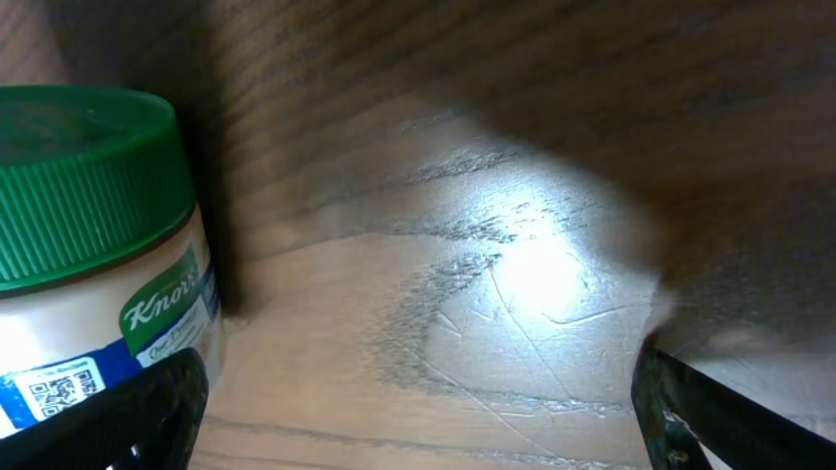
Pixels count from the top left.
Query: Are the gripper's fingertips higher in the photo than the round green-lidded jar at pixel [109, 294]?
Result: No.
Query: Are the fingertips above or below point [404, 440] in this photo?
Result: Above.
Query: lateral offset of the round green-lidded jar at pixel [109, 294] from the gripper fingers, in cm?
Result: Left 6.1 cm.
